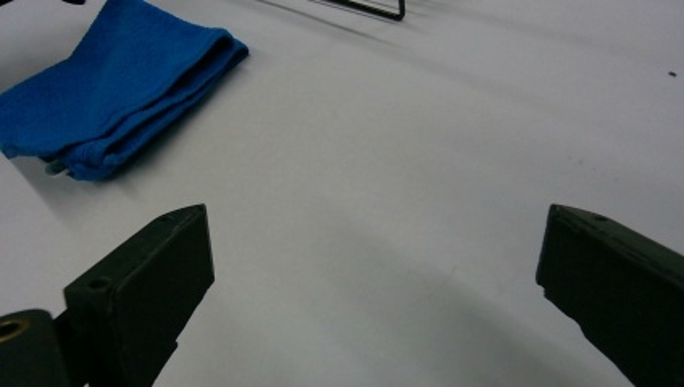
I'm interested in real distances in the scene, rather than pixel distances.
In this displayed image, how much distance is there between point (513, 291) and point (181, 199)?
16.8 cm

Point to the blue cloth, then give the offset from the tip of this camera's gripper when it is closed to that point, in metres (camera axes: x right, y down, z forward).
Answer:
(121, 79), offset (-0.164, -0.087, 0.134)

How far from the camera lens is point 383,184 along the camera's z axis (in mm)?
173

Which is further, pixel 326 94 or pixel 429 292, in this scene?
pixel 326 94

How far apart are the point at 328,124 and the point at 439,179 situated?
7.4cm

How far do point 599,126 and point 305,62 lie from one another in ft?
0.591

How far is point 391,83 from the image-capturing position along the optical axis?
0.710 feet

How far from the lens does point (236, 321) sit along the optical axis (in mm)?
145

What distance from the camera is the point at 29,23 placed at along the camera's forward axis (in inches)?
15.42

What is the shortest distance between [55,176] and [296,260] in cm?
18.1

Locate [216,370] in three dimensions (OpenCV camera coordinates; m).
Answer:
(-0.048, 0.069, 0.135)

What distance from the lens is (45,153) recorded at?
0.686ft

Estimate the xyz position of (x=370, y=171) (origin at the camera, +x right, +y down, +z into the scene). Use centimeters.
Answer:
(1.5, -1.1, 17.9)

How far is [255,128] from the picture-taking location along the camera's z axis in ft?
0.704

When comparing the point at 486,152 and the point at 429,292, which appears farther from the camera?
the point at 486,152

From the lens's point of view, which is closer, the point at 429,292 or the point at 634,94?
the point at 429,292

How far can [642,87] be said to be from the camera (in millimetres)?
179

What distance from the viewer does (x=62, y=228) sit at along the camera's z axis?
0.642 feet
